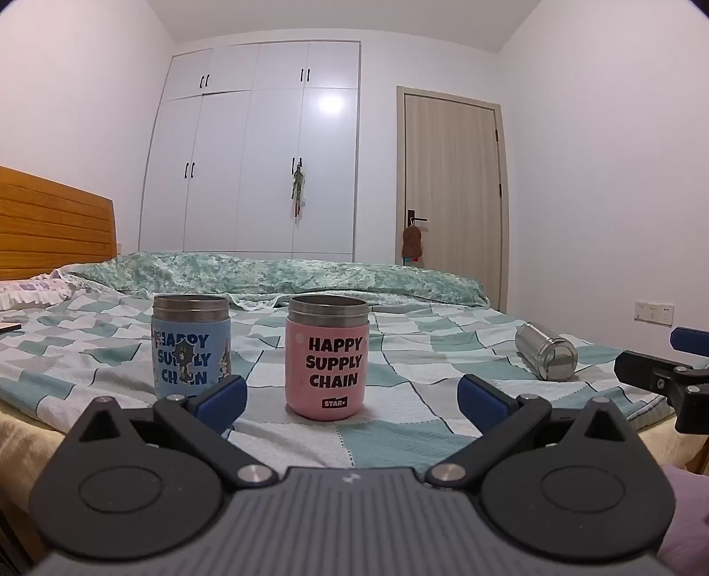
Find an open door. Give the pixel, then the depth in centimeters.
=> can't see any open door
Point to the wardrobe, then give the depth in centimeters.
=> column 266, row 146, 220.8 centimeters
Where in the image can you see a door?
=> column 452, row 186
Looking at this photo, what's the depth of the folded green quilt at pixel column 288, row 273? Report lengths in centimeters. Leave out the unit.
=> 117.6
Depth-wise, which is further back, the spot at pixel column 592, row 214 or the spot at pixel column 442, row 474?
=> spot at pixel column 592, row 214
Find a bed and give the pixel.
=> column 399, row 390
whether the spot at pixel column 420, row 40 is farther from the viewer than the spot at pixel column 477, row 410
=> yes
